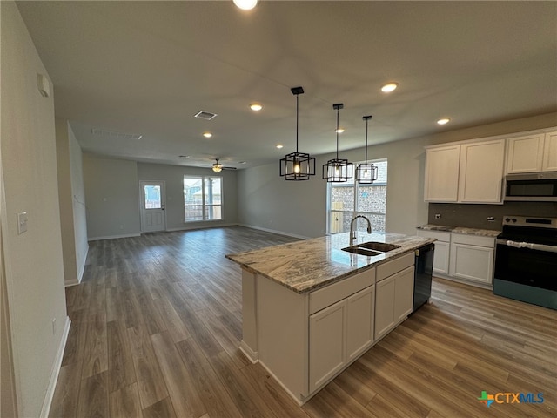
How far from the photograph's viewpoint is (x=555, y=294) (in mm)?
2869

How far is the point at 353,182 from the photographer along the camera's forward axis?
593 centimetres

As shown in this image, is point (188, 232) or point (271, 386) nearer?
point (271, 386)

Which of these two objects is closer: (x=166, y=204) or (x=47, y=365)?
(x=47, y=365)

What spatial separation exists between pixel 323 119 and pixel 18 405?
3.90 metres

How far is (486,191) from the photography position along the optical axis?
141 inches

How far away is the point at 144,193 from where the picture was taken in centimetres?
838

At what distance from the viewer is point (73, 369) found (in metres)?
2.00

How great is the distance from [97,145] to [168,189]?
357 cm

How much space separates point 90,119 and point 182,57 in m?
2.64

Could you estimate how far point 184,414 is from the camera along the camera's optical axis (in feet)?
5.22

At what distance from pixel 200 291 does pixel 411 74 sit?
3.84 m

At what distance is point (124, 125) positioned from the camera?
380 cm

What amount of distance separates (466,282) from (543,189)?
170cm

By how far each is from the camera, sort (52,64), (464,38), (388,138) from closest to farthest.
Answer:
1. (464,38)
2. (52,64)
3. (388,138)

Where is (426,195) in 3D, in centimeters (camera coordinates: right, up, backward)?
(275, 25, -423)

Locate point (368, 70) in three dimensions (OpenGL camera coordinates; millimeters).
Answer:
(841, 1287, -2123)

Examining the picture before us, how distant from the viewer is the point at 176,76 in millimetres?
2213

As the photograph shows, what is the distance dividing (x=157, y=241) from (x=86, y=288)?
3.55 metres

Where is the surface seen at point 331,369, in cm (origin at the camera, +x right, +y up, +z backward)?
(42, -128, -181)

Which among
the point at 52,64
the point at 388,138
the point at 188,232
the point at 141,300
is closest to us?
the point at 52,64

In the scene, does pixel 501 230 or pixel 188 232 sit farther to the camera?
pixel 188 232

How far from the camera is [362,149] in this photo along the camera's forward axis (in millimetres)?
5621
